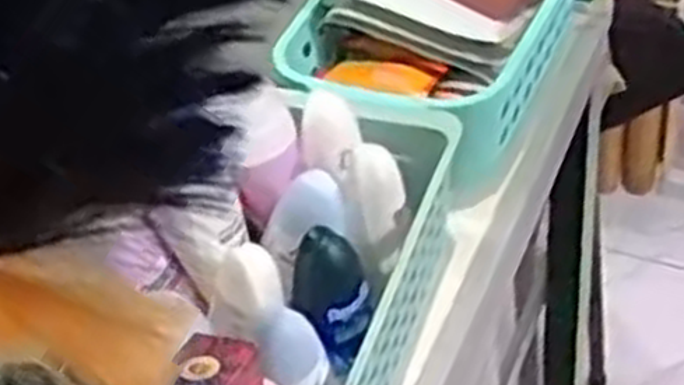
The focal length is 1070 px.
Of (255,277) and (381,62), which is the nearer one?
(255,277)

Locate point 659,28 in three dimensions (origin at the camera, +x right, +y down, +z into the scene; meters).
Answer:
(0.324, -0.167, 1.087)

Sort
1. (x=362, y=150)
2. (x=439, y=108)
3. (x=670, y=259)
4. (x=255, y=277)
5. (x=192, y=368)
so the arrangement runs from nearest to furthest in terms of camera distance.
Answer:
1. (x=192, y=368)
2. (x=255, y=277)
3. (x=362, y=150)
4. (x=439, y=108)
5. (x=670, y=259)

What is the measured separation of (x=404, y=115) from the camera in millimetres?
558

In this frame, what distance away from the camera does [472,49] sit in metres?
0.612

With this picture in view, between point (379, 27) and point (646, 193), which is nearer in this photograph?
point (379, 27)

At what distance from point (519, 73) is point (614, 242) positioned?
4.464 feet

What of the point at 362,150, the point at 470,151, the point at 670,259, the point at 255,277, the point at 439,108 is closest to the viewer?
the point at 255,277

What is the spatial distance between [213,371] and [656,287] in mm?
1637

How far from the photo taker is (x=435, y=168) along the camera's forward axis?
54.3 cm

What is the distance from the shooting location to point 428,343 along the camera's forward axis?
54.0 centimetres

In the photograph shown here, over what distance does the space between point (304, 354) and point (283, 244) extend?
2.77 inches

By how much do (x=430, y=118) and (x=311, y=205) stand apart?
0.320ft

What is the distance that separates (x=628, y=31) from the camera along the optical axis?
3.442 feet

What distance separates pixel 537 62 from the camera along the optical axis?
66.3 centimetres

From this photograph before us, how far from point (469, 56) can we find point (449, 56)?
0.039 ft

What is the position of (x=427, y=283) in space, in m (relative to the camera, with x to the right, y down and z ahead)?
(0.044, 0.047, 0.554)

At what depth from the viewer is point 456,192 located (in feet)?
2.034

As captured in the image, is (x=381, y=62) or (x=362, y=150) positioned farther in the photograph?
(x=381, y=62)

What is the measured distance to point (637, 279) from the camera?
6.244ft

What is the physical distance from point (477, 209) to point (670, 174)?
1.452 m

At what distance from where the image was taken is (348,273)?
469mm

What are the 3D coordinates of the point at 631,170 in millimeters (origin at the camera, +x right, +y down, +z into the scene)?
(516, -40, 1911)
